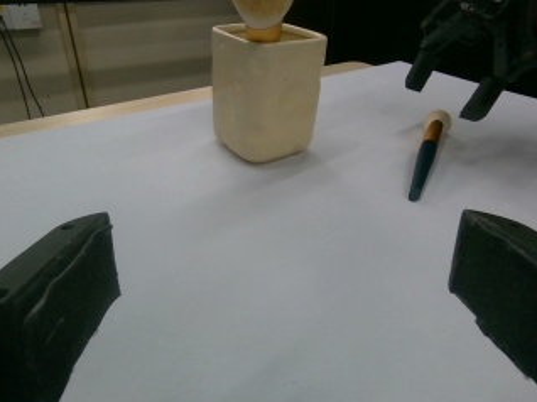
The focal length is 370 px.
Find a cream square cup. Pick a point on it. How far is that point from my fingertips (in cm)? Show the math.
Where the fingertips would meet: at (278, 227), depth ≈ 11.4 cm
Cream square cup: at (265, 73), depth ≈ 29.1 cm
Ahead = object depth − fingertip depth = 29.1 − 11.4 = 17.7 cm
Right of the fingertips ≈ 0.5 cm
Down from the fingertips ≈ -11.0 cm
Total distance = √(ahead² + right² + down²) = √(17.7² + 0.5² + (-11.0)²) = 20.8 cm
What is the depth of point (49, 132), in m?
0.39
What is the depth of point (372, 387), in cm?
17.4
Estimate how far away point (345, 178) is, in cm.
33.3
